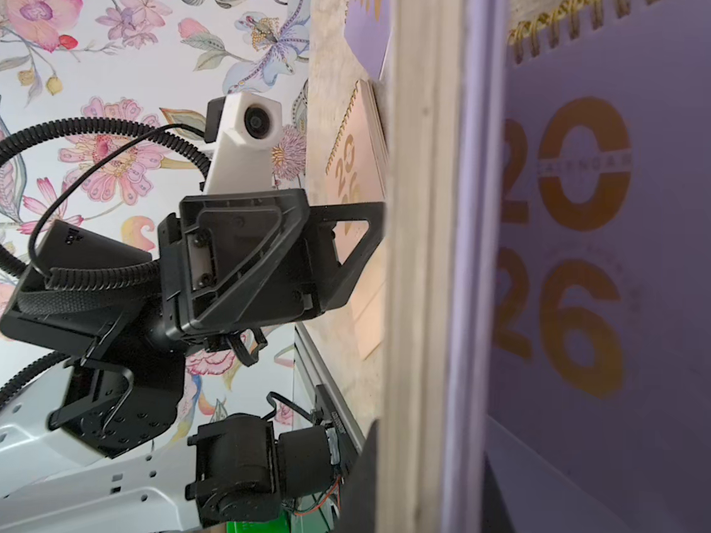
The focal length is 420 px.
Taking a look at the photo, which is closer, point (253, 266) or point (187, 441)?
point (253, 266)

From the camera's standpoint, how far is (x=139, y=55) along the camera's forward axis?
0.66 meters

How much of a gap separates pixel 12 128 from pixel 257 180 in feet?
1.84

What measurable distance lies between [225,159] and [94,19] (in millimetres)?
543

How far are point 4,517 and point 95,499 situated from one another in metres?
0.06

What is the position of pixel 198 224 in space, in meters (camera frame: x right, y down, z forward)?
(-0.077, -0.021, 0.222)

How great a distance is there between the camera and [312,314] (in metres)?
0.28

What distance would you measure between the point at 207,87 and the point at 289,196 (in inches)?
23.07

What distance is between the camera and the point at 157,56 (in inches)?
26.13

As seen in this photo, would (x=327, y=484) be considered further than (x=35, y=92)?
No

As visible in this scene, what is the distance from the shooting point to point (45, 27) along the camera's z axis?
0.62m

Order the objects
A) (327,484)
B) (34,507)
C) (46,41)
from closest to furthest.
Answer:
(34,507) < (327,484) < (46,41)

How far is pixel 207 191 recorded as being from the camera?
27.0cm

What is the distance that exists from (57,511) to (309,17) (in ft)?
2.24

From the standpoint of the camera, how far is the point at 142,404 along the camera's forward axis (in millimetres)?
322

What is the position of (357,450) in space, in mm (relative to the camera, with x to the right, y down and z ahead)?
(6, 177, 475)

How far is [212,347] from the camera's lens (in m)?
0.28

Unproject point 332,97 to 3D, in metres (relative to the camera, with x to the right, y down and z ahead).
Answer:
(-0.028, -0.204, 0.532)

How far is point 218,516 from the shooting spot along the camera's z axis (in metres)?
0.45

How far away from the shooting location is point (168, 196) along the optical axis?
2.348 feet

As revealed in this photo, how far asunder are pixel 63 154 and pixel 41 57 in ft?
0.42

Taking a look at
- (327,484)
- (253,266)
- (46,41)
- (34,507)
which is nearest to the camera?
(253,266)
